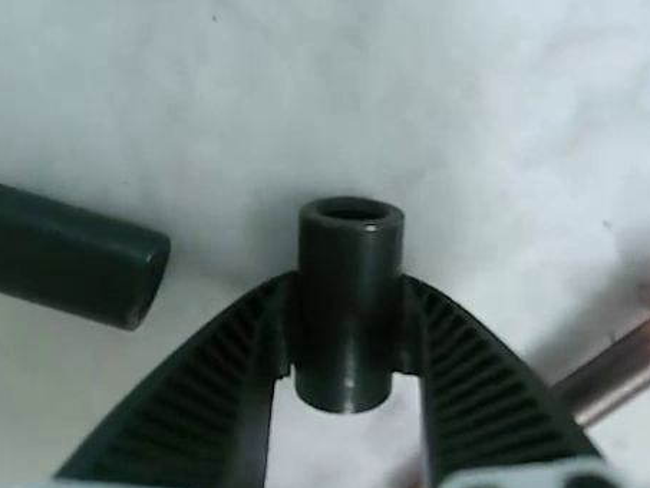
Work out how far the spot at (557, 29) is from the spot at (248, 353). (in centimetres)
Roughly 7.8 centimetres in a straight line.
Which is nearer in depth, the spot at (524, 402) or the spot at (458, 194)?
The spot at (524, 402) is nearer.
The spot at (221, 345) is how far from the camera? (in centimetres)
11.1 centimetres from the camera.
